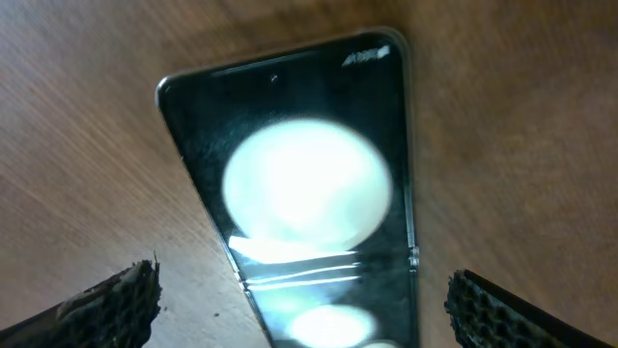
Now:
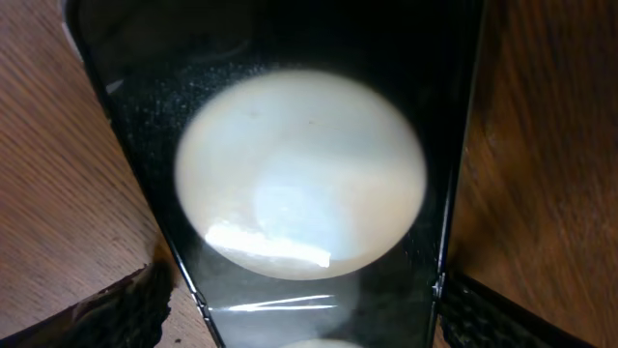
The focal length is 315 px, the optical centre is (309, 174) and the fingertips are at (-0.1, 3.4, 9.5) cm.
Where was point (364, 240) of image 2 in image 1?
[353, 226]
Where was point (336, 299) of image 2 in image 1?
[340, 271]
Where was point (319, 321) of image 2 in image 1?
[329, 290]
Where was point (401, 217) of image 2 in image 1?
[376, 209]
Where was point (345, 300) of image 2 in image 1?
[346, 272]
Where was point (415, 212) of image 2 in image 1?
[385, 205]
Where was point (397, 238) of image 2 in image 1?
[375, 224]
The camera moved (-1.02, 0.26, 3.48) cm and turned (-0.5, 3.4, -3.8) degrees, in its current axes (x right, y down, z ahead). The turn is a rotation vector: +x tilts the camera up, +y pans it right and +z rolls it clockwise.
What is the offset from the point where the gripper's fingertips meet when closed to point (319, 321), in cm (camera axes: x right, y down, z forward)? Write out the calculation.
In image 1: (329, 290)
Lens distortion: small
With the camera's turn undone = (329, 290) rotated by (0.5, -3.4, 3.8) degrees = (303, 287)
Disparity in y = 287 - 321 = -34 px
Pixels from centre = 287 - 174 = 113 px
Depth = (focal length · move down - pixels from centre · move ahead) / disparity = (315 · 0.26 - 113 · 3.48) / (-34) = (81.9 - 393.24) / (-34) = -311.34 / (-34) = 9.2 cm
Right of the camera = (x - centre x) · depth / focal length = (319 - 309) · 9.2 / 315 = 0.3 cm
Down from the camera = (y - centre y) · depth / focal length = (321 - 174) · 9.2 / 315 = 4.3 cm
Offset = (right, down, depth) - fingertips = (0.3, 4.3, 9.2) - (-0.1, 3.4, 9.5) = (0.4, 0.9, -0.3) cm
Between the fingers? yes
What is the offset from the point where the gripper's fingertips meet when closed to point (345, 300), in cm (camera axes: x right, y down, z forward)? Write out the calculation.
In image 1: (346, 272)
Lens distortion: small
With the camera's turn undone = (346, 272) rotated by (0.5, -3.4, 3.8) degrees = (321, 270)
Disparity in y = 270 - 300 = -30 px
Pixels from centre = 270 - 174 = 96 px
Depth = (focal length · move down - pixels from centre · move ahead) / disparity = (315 · 0.26 - 96 · 3.48) / (-30) = (81.9 - 334.08) / (-30) = -252.18 / (-30) = 8.4 cm
Right of the camera = (x - centre x) · depth / focal length = (345 - 309) · 8.4 / 315 = 1.0 cm
Down from the camera = (y - centre y) · depth / focal length = (300 - 174) · 8.4 / 315 = 3.4 cm
Offset = (right, down, depth) - fingertips = (1.0, 3.4, 8.4) - (-0.1, 3.4, 9.5) = (1.1, 0.0, -1.1) cm
Between the fingers? yes
